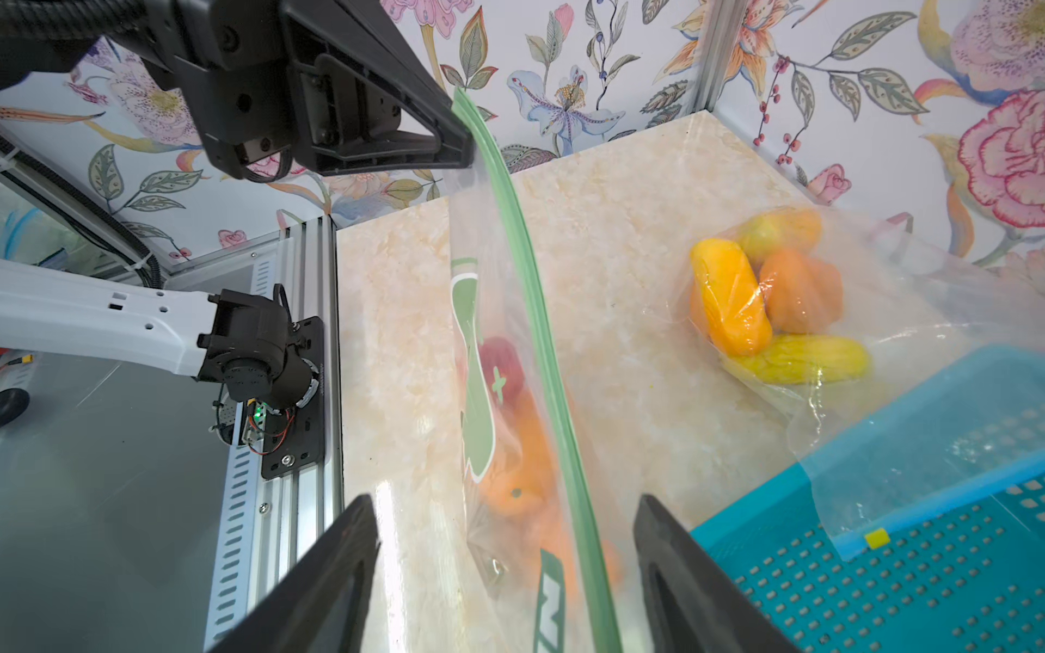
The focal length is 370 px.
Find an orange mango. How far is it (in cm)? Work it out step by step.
Location: (800, 282)
Opposite edges: (762, 291), (842, 291)
Size in pixels = 842 - 762 = 80 px
Real size ≈ 7.4 cm
Distance = focal length · real size / size in pixels = 370 · 7.4 / 80 = 34.2 cm
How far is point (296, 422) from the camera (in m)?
0.444
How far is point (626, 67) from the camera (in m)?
0.621
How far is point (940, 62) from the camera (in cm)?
37.6
